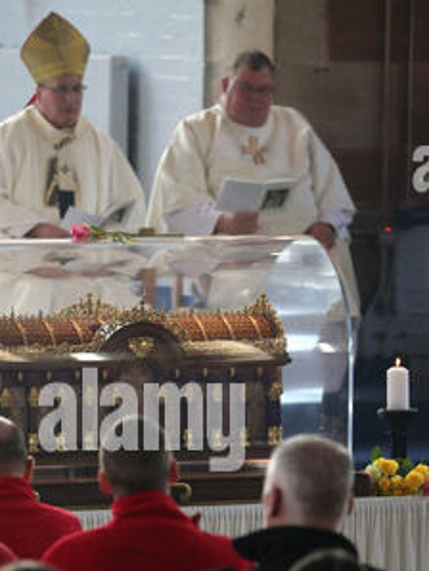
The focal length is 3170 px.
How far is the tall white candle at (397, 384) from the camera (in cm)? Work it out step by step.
Opposite edges: (397, 357), (397, 411)
Real span ≈ 23.0 cm
Span in the image = 411 - 357 = 54 px
Depth = focal length · real span / span in the image = 3170 · 23.0 / 54 = 1350.2 cm
